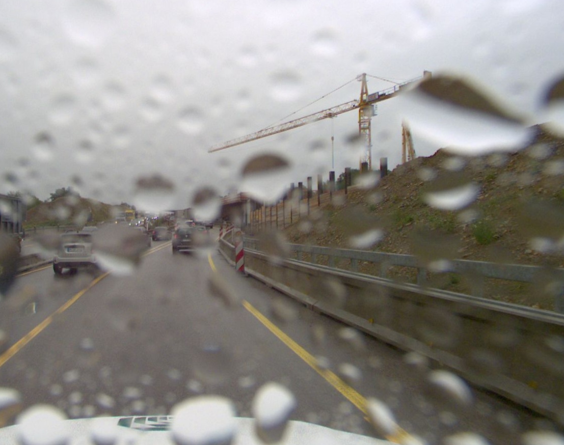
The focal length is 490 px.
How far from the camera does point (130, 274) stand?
1642 cm

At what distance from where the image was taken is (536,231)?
13.3 metres

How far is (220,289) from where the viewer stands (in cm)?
1638

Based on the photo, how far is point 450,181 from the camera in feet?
69.9

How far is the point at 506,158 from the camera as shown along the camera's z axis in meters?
19.6

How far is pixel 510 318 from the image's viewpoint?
199 inches

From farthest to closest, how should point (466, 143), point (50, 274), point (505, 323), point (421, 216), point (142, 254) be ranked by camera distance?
point (142, 254) > point (466, 143) > point (421, 216) > point (50, 274) > point (505, 323)

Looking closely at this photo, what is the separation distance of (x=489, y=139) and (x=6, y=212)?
969 inches

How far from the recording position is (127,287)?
41.7ft

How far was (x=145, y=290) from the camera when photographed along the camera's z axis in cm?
1211

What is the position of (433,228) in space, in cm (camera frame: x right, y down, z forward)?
(430, 21, 1703)

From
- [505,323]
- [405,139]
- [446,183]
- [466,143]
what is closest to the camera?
[505,323]

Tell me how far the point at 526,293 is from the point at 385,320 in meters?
4.41

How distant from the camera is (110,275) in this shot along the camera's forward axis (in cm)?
1639

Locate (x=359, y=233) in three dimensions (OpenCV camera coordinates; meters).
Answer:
(2.84, 0.46, 22.19)

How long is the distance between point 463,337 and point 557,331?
1.27 m

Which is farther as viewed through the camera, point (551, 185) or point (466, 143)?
point (466, 143)

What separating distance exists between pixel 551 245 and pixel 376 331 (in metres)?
6.44

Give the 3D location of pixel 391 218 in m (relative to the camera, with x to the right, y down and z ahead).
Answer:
(3.85, -0.15, 21.22)

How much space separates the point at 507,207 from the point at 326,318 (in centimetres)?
871

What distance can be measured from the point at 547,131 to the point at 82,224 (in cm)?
1664

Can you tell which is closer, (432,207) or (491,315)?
(491,315)

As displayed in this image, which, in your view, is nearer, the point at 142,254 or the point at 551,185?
the point at 551,185
